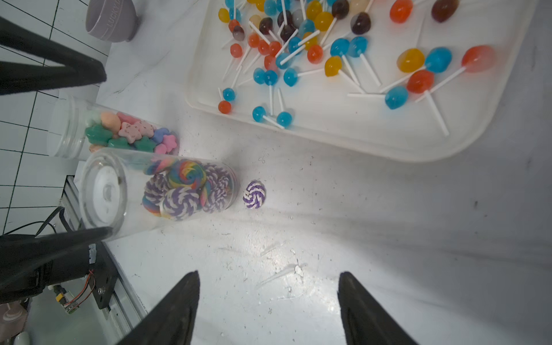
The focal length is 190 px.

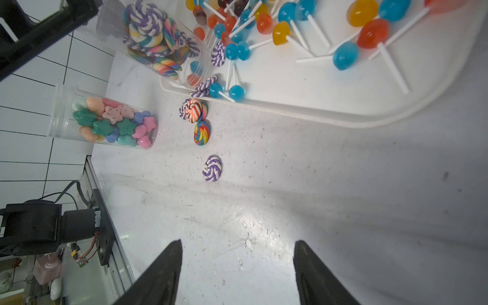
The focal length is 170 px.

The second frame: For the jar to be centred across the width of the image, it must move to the right.
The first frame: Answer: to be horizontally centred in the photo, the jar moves right.
